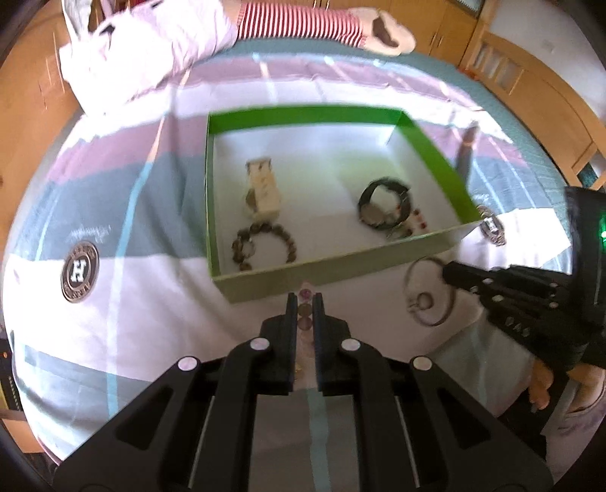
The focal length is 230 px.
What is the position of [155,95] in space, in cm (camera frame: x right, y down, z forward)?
(-33.5, -33.2, 37.4)

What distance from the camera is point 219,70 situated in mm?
443

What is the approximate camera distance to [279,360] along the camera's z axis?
0.07 meters

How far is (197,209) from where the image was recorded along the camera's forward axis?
0.25 m

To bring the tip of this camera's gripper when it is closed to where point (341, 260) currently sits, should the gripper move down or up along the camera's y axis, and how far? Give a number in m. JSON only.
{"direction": "up", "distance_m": 0.020}

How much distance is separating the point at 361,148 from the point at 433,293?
9.18 inches

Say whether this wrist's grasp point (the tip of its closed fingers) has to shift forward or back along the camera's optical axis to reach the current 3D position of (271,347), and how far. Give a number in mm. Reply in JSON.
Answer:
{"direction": "back", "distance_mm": 52}

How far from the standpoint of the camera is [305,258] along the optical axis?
236 millimetres

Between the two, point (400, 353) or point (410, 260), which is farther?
point (410, 260)

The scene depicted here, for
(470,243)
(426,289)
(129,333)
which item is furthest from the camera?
(470,243)

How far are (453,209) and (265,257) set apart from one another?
23.4 cm

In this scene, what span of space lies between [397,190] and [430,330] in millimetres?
154

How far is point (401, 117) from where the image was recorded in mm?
295

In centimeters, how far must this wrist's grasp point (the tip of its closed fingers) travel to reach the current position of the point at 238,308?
9.9

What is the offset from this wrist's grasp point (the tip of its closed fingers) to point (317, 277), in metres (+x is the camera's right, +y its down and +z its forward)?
(0.013, -0.004, 0.063)

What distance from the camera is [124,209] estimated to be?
235 millimetres

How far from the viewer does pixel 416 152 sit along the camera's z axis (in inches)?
11.45

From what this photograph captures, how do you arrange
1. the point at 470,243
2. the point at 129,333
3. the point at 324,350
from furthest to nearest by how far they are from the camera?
the point at 470,243 → the point at 129,333 → the point at 324,350

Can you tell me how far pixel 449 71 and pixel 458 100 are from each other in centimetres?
58.9

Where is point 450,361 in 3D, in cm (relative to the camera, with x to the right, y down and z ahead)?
(16.3, 13.4, 19.4)

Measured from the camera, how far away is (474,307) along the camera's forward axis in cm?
22.8

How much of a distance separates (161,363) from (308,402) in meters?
0.14

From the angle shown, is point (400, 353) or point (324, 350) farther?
point (400, 353)

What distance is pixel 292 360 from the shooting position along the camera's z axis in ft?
0.25

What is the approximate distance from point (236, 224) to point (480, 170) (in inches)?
19.01

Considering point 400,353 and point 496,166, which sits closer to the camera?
point 400,353

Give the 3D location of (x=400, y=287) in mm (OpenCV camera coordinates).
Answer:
(105, 50, 233)
